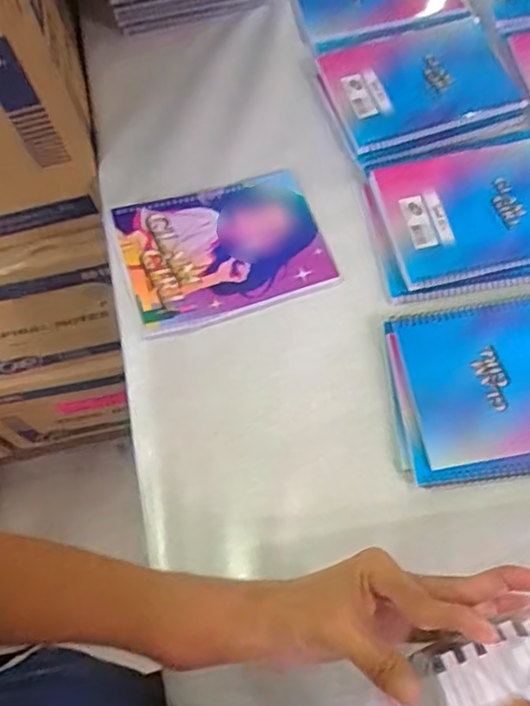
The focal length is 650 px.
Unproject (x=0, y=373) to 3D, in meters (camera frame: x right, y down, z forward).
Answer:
(-0.430, 0.035, 1.091)

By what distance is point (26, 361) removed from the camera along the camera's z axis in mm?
1066

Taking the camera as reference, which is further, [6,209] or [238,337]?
[6,209]

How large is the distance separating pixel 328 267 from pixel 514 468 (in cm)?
26.6

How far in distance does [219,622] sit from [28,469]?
125.5cm

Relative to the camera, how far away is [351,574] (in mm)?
358

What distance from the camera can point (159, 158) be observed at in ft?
2.554

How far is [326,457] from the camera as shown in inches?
22.34

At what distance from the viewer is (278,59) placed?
2.647 ft

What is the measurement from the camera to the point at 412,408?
57.8 cm

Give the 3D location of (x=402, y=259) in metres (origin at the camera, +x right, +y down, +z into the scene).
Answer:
(0.139, -0.093, 0.644)

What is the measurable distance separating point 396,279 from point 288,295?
109mm

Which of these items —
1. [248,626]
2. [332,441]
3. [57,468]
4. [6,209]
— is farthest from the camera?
[57,468]

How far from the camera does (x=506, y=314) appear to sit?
0.602 meters

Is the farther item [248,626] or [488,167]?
[488,167]

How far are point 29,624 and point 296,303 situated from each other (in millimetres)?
381

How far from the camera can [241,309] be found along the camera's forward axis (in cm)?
64.7

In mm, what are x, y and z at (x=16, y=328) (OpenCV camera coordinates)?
(-358, -34, 969)

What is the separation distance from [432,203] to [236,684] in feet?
1.602

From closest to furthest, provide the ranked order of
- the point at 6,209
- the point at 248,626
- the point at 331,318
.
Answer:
the point at 248,626, the point at 331,318, the point at 6,209

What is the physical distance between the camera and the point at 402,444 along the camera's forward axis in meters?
0.563

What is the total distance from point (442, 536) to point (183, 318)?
12.38 inches

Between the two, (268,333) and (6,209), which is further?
(6,209)
